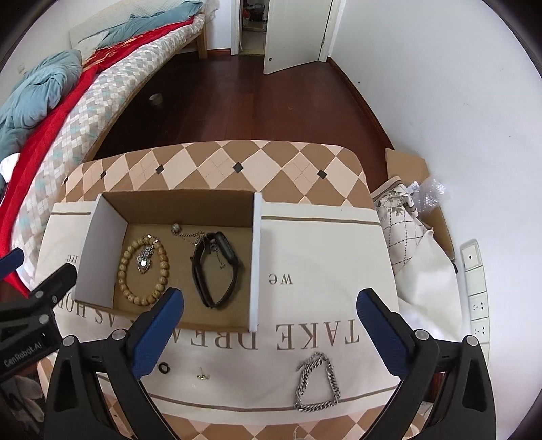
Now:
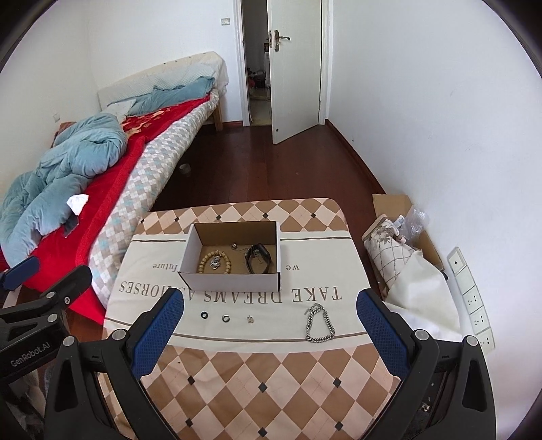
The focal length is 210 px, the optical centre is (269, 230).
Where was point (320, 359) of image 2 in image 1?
[312, 431]
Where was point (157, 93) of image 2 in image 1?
[132, 21]
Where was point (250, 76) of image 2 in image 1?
[246, 8]
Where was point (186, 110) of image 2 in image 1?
[160, 34]
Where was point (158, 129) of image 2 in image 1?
[120, 56]
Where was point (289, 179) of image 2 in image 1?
[279, 114]
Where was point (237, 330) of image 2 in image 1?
[185, 388]
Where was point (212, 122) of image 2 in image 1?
[195, 50]
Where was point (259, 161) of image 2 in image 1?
[244, 92]
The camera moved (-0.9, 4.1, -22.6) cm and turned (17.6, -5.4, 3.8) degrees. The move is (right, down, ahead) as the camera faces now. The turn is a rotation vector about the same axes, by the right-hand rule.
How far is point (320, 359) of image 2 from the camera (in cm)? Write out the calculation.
Same point in image 1: (312, 431)
Lens distortion: too large to triangulate
Depth by eye ≈ 29.3 cm
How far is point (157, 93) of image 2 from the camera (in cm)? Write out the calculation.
Same point in image 1: (132, 21)
Lens distortion: too large to triangulate
Depth by eye ≈ 152.7 cm
